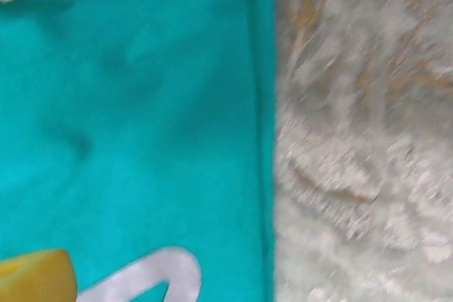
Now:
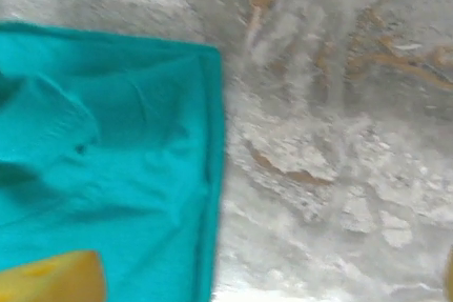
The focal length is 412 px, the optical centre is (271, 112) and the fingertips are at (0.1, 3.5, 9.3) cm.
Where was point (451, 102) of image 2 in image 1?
out of view
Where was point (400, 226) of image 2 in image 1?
[439, 242]
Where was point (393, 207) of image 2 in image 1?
[432, 224]
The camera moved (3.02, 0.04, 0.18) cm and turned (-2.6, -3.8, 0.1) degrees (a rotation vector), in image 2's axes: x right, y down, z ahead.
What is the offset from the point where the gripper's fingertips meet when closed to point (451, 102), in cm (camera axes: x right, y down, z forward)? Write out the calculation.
Same point in image 1: out of view, so can't triangulate
Estimated depth ≈ 16.5 cm
Right of the camera = (x - centre x) · depth / focal length = (451 - 271) · 16.5 / 412 = 7.2 cm
Down from the camera = (y - centre y) · depth / focal length = (102 - 112) · 16.5 / 412 = -0.4 cm
From the fingertips = (right, down, depth) - fingertips = (7.2, -0.4, 16.5) - (0.1, 3.5, 9.3) = (7.1, -3.9, 7.2) cm
Between the fingers? no
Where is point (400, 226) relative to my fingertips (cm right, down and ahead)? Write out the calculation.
Same point in image 1: (439, 242)
Lens distortion: small
Without the rotation = (439, 242) rotated by (2.6, 3.8, -0.1) degrees = (470, 225)
Disparity in x = 470 - 400 = 70 px
Pixels from centre = 470 - 271 = 199 px
Depth = (focal length · move right - pixels from centre · move ahead) / disparity = (412 · 3.02 - 199 · 0.18) / 70 = (1244.24 - 35.82) / 70 = 1208.42 / 70 = 17.3 cm
Right of the camera = (x - centre x) · depth / focal length = (400 - 271) · 17.3 / 412 = 5.4 cm
Down from the camera = (y - centre y) · depth / focal length = (226 - 112) · 17.3 / 412 = 4.8 cm
From the fingertips = (right, down, depth) - fingertips = (5.4, 4.8, 17.3) - (0.1, 3.5, 9.3) = (5.3, 1.3, 8.0) cm
Between the fingers? no
